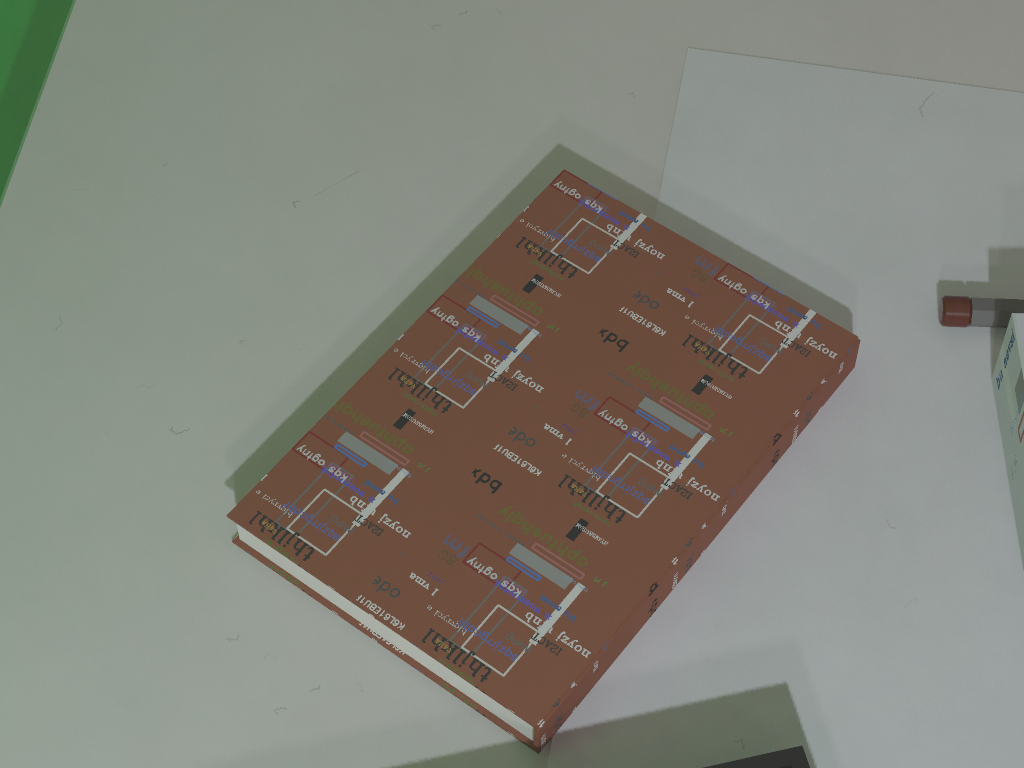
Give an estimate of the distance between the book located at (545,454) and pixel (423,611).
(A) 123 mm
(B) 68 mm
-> B
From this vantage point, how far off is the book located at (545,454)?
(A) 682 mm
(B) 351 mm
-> A
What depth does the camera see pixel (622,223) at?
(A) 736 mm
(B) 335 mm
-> A
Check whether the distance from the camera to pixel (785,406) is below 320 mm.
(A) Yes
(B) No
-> B
